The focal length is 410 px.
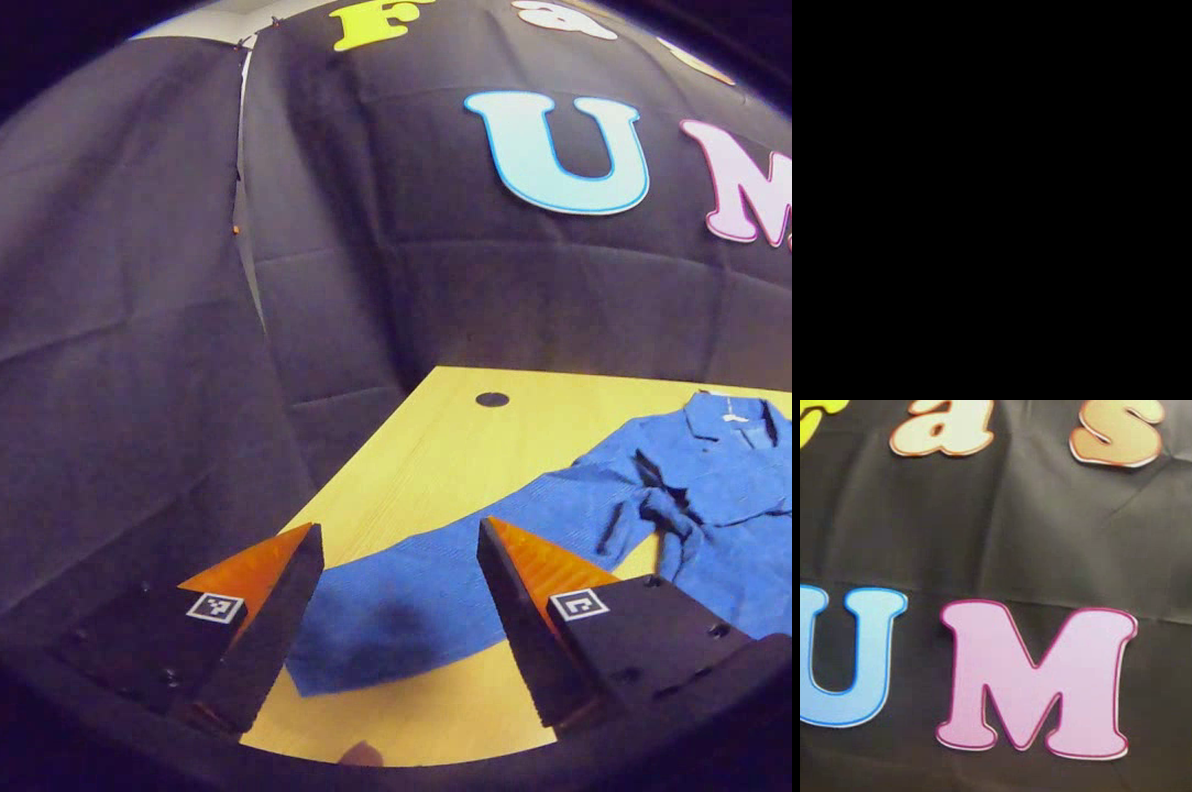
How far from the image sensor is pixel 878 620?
745 millimetres

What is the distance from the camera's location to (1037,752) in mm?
671

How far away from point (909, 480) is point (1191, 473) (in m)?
0.614

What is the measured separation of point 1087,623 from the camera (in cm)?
71.3

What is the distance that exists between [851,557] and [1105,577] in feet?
1.676

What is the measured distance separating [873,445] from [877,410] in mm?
136

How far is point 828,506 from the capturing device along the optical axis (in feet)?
2.666

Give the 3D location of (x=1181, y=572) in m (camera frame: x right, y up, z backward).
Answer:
(0.363, 0.061, -0.726)

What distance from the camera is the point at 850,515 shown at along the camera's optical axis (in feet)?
2.631

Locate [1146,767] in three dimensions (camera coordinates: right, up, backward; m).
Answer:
(0.271, -0.368, -0.642)

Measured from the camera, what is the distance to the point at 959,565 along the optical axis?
76.1cm

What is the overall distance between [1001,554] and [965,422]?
1.265 feet

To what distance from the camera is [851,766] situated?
0.699 meters

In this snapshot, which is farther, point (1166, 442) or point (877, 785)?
point (1166, 442)

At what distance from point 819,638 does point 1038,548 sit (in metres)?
0.479

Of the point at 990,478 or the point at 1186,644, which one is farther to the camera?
the point at 990,478

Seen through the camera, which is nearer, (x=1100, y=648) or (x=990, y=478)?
(x=1100, y=648)

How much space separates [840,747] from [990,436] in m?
0.790

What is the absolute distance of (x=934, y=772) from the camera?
2.236ft

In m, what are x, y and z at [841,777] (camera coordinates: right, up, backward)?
(-0.346, -0.392, -0.697)

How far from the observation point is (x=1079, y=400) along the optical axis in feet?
2.812
